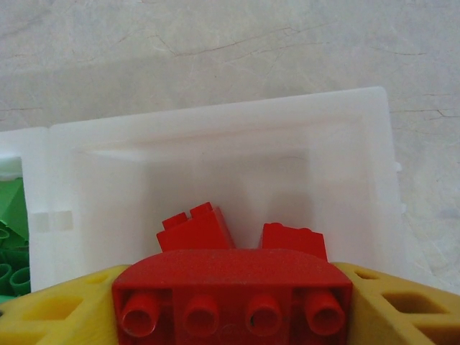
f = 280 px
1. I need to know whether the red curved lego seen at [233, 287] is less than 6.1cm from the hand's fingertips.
Yes.
